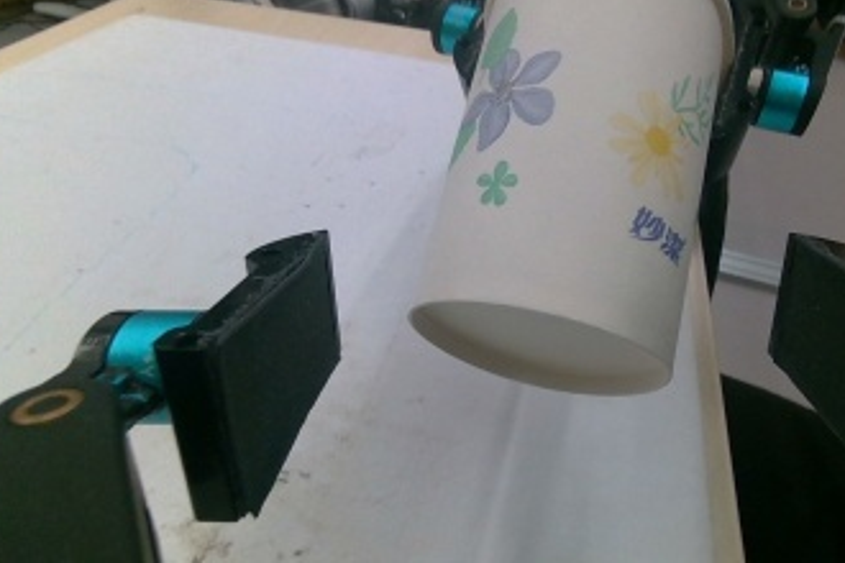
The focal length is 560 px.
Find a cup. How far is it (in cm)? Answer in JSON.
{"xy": [564, 180], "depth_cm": 10.2}
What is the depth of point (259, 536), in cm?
19.1
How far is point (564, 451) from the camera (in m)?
0.225
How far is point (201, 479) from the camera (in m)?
0.072
